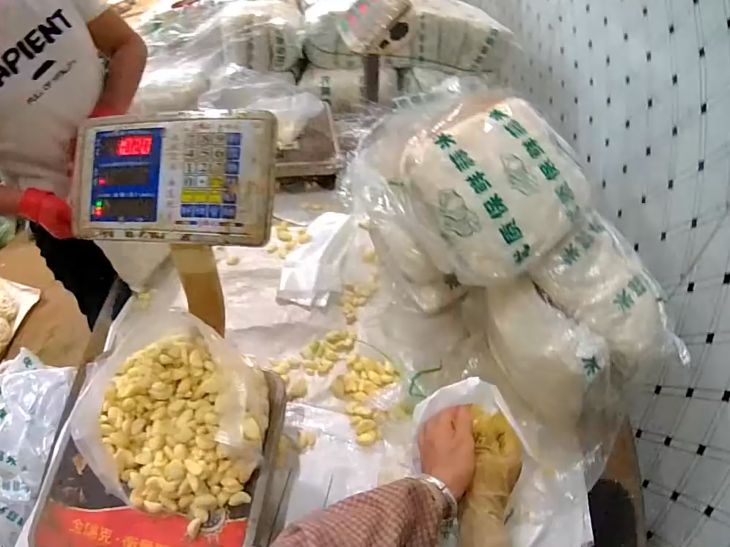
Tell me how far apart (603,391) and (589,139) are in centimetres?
87.4

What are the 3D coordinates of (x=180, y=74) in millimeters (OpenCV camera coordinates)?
(-506, -603, 1160)

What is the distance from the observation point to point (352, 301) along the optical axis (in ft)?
2.66

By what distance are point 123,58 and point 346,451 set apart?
80.5 centimetres

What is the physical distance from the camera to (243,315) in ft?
2.50

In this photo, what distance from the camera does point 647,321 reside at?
0.55m

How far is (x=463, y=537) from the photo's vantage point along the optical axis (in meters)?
0.38

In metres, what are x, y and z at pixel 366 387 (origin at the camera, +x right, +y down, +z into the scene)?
(0.006, 0.174, 0.684)

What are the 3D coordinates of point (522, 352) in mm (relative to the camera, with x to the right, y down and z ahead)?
(234, 107, 626)

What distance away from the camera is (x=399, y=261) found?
2.517 feet

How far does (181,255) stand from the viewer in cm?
56.5

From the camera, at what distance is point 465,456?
0.42 metres

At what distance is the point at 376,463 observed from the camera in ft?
2.04

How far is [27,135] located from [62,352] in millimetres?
1279

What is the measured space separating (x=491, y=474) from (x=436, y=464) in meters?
0.06

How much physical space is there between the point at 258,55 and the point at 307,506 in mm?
1161

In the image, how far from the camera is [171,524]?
43.4 cm
